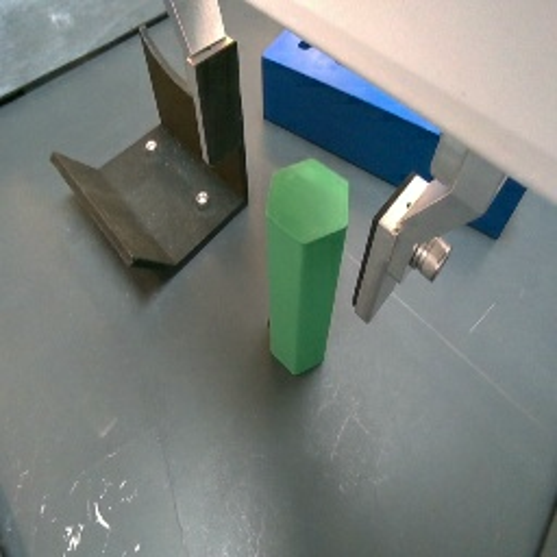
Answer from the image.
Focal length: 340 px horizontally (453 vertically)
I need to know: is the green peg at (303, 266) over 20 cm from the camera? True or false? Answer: false
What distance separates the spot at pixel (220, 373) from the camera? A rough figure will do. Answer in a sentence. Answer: The distance between the lens and the spot at pixel (220, 373) is 22 cm.
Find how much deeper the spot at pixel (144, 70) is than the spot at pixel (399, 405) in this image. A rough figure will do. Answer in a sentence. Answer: The front-to-back separation from the spot at pixel (399, 405) back to the spot at pixel (144, 70) is 18 cm.
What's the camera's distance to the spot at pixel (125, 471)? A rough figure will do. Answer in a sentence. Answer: The spot at pixel (125, 471) has a depth from the camera of 20 cm.
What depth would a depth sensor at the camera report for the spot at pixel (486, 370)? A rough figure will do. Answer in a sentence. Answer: From where the picture was taken, the spot at pixel (486, 370) is about 22 cm away.
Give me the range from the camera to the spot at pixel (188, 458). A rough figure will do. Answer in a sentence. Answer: The spot at pixel (188, 458) appears at a camera distance of 20 cm.
